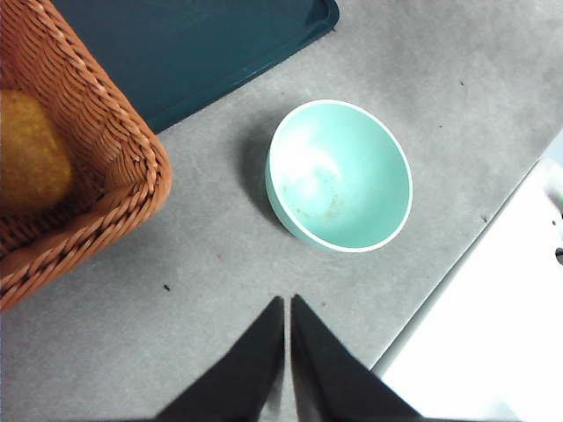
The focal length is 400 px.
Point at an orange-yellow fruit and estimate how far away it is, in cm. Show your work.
Location: (36, 167)
Endpoints: (36, 101), (36, 211)
Span in pixels = 211 - 101 = 110 px
True span ≈ 6.5 cm
Distance from the camera = focal length * true span / span in pixels = 400 * 6.5 / 110 = 23.6 cm
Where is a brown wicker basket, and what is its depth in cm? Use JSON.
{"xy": [120, 160], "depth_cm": 25.1}
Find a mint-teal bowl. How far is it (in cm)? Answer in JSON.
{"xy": [339, 179], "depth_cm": 36.2}
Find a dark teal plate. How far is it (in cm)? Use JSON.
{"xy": [174, 54], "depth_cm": 32.7}
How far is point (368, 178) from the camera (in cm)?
34.8
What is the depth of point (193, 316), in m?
0.28
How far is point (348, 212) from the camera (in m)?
0.35
